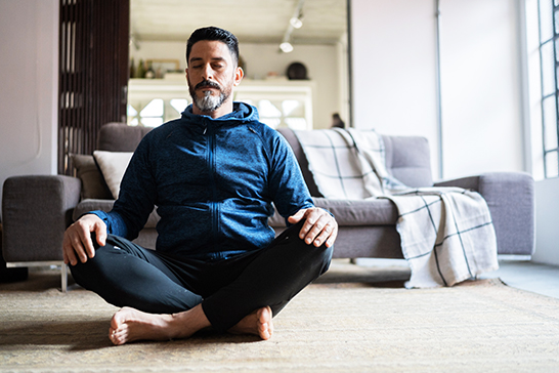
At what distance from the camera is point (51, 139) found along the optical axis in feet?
12.3

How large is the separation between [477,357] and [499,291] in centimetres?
115

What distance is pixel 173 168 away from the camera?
57.2 inches

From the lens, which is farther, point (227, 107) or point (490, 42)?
point (490, 42)

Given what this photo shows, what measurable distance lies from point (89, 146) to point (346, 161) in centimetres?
227

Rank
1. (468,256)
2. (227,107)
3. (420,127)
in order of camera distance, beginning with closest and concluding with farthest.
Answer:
(227,107)
(468,256)
(420,127)

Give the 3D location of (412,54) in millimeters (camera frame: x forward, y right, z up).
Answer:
(3979, 1122, 1112)

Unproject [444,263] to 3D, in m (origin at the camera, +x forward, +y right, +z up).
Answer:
(2.33, 0.82, -0.39)

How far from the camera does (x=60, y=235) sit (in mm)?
2298

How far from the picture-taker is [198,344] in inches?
48.4

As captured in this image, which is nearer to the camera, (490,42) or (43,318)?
(43,318)

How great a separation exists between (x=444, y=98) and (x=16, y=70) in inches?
136

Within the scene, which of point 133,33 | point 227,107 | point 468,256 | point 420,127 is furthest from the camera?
point 133,33

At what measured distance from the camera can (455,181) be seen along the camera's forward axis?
2.76 m

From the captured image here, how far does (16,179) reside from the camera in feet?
7.60

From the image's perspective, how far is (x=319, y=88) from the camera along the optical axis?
26.7 feet

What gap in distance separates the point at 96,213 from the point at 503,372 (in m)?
1.05

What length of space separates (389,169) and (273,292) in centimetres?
203

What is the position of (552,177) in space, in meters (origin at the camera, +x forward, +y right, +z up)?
(3.34, 1.94, 0.06)

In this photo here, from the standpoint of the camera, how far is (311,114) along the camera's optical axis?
316 inches

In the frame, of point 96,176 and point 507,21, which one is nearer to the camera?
point 96,176

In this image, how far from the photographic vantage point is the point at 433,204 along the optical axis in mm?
2395

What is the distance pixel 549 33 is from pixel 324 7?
370 cm
